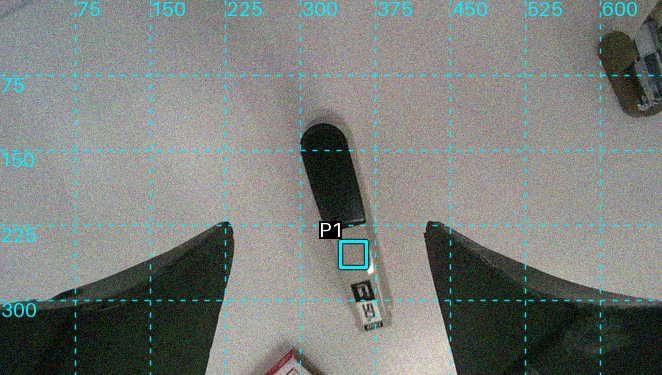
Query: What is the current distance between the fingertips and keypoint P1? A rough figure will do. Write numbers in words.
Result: three inches
